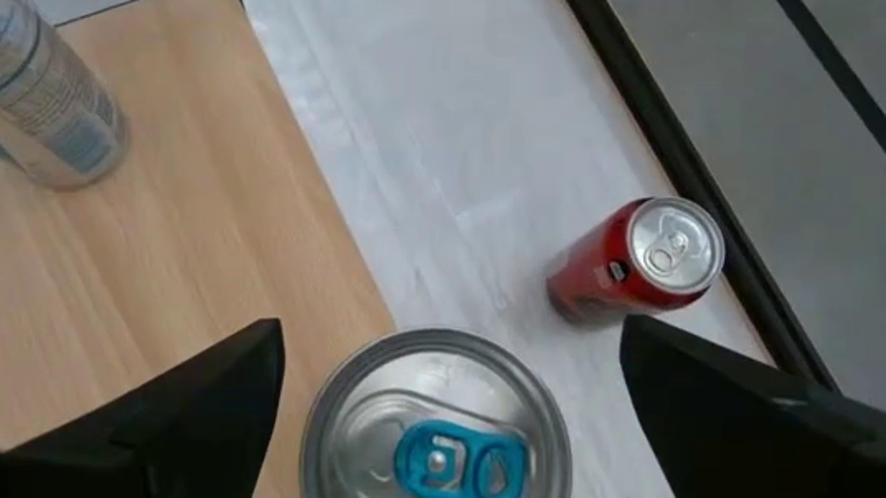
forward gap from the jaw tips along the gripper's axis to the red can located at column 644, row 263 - 16.9 cm.
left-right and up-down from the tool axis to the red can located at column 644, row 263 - 11.7 cm to the right; 4.4 cm down.
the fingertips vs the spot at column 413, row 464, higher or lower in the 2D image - Higher.
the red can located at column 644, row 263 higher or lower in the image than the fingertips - Higher.
